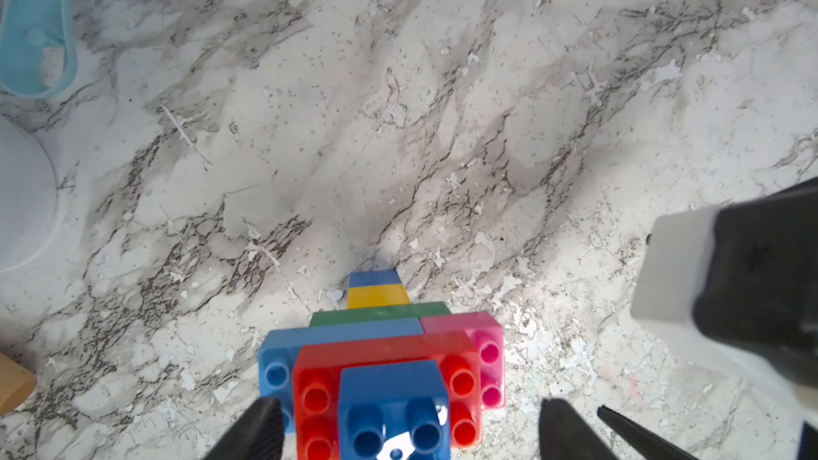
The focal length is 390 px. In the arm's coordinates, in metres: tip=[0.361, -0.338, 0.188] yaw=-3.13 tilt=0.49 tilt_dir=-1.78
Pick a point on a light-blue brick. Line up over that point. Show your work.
Light-blue brick: at (275, 364)
Where the gripper would land: (400, 391)
Error right in the picture ≈ -0.039 m
Error up in the picture ≈ -0.002 m
Picture right, in the arm's axes = (cos(yaw), sin(yaw)) = (cos(-3.13), sin(-3.13)) = (-1.000, -0.012)
Picture up, in the arm's axes = (-sin(yaw), cos(yaw)) = (0.012, -1.000)
Move = error right * picture right + error up * picture up = -0.039 * (-1.000, -0.012) + (-0.002) * (0.012, -1.000) = (0.039, 0.002) m
New position = tip + move = (0.361, -0.338) + (0.039, 0.002) = (0.400, -0.336) m
Length of the move = sqrt(0.039^2 + 0.002^2) = 0.039 m
Lined up before moving (within 0.02 m)? 0.039 >= 0.02, so no
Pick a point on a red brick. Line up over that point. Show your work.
Red brick: at (319, 399)
Where the gripper would land: (400, 391)
Error right in the picture ≈ -0.023 m
Error up in the picture ≈ -0.008 m
Picture right, in the arm's axes = (cos(yaw), sin(yaw)) = (cos(-3.13), sin(-3.13)) = (-1.000, -0.012)
Picture up, in the arm's axes = (-sin(yaw), cos(yaw)) = (0.012, -1.000)
Move = error right * picture right + error up * picture up = -0.023 * (-1.000, -0.012) + (-0.008) * (0.012, -1.000) = (0.023, 0.008) m
New position = tip + move = (0.361, -0.338) + (0.023, 0.008) = (0.384, -0.330) m
Length of the move = sqrt(0.023^2 + 0.008^2) = 0.024 m
Lined up before moving (within 0.02 m)? 0.024 >= 0.02, so no
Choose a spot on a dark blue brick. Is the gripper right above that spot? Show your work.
Dark blue brick: at (394, 434)
Where the gripper would land: (400, 391)
Error right in the picture ≈ -0.002 m
Error up in the picture ≈ -0.011 m
Picture right, in the arm's axes = (cos(yaw), sin(yaw)) = (cos(-3.13), sin(-3.13)) = (-1.000, -0.012)
Picture up, in the arm's axes = (-sin(yaw), cos(yaw)) = (0.012, -1.000)
Move = error right * picture right + error up * picture up = -0.002 * (-1.000, -0.012) + (-0.011) * (0.012, -1.000) = (0.002, 0.011) m
New position = tip + move = (0.361, -0.338) + (0.002, 0.011) = (0.363, -0.327) m
Length of the move = sqrt(0.002^2 + 0.011^2) = 0.011 m
Lined up (within 0.02 m)? 0.011 < 0.02, so yes
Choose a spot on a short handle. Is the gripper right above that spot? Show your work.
Short handle: at (37, 5)
Where the gripper would land: (400, 391)
Error right in the picture ≈ -0.185 m
Error up in the picture ≈ 0.149 m
Picture right, in the arm's axes = (cos(yaw), sin(yaw)) = (cos(-3.13), sin(-3.13)) = (-1.000, -0.012)
Picture up, in the arm's axes = (-sin(yaw), cos(yaw)) = (0.012, -1.000)
Move = error right * picture right + error up * picture up = -0.185 * (-1.000, -0.012) + 0.149 * (0.012, -1.000) = (0.187, -0.147) m
New position = tip + move = (0.361, -0.338) + (0.187, -0.147) = (0.548, -0.485) m
Length of the move = sqrt(0.187^2 + (-0.147)^2) = 0.238 m
Lined up (within 0.02 m)? 0.238 >= 0.02, so no
